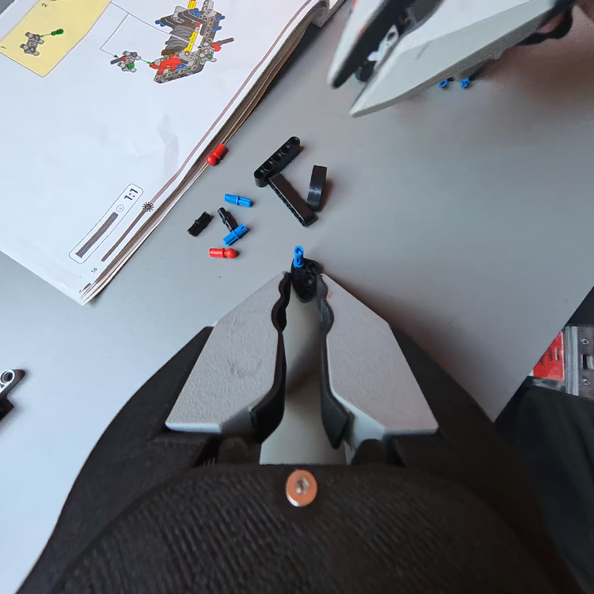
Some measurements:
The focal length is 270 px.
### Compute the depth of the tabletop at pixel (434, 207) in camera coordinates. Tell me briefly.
The distance from the camera to the tabletop at pixel (434, 207) is 0.166 meters.

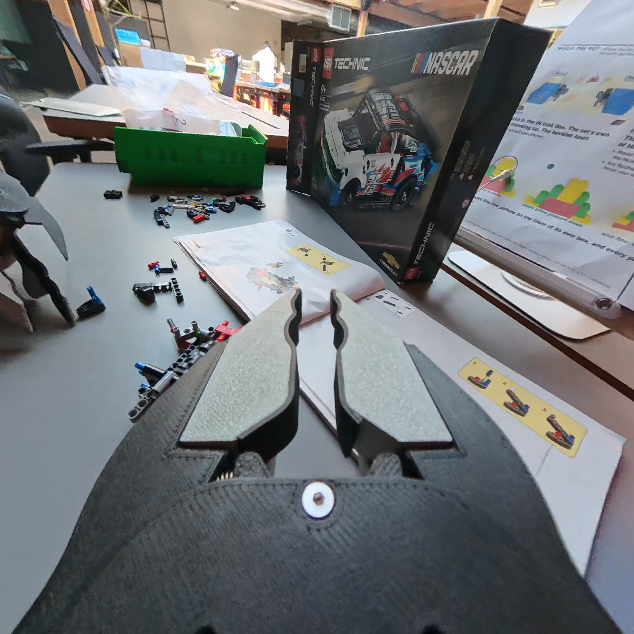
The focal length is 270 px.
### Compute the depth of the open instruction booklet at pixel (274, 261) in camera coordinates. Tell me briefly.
The distance from the camera to the open instruction booklet at pixel (274, 261) is 0.385 meters.

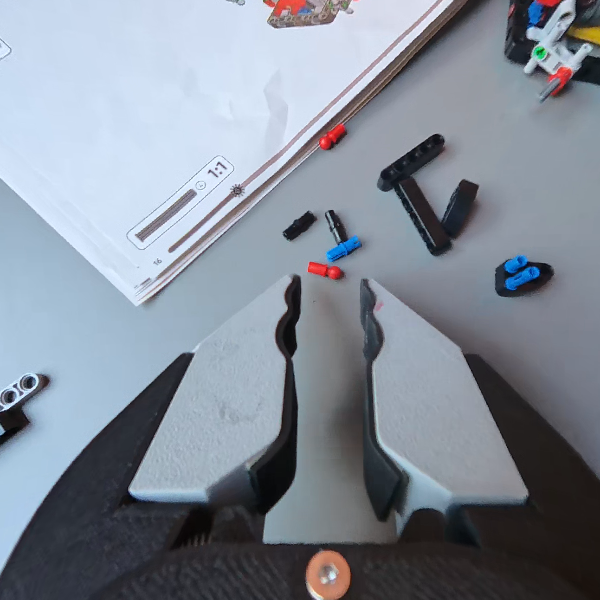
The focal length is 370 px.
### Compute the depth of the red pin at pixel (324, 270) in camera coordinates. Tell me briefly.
The distance from the camera to the red pin at pixel (324, 270) is 0.162 meters.

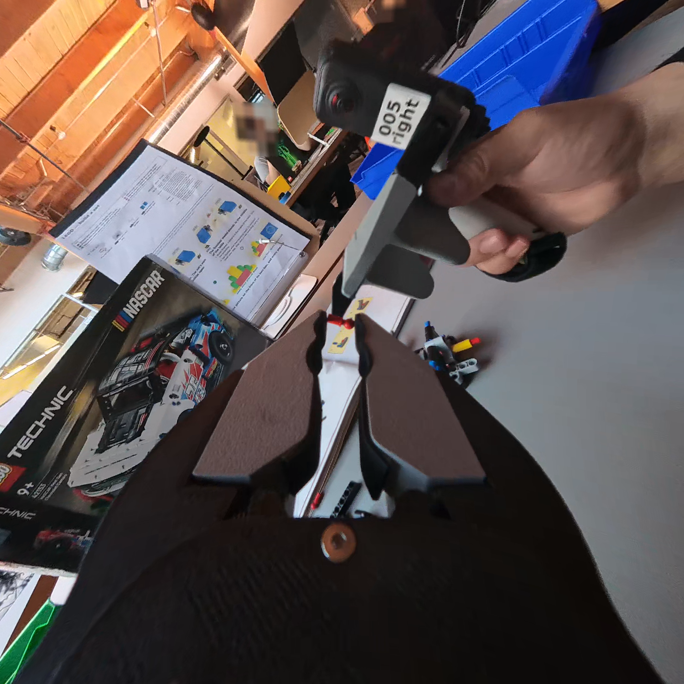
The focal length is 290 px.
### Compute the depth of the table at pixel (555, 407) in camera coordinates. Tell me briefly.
The distance from the camera to the table at pixel (555, 407) is 0.189 meters.

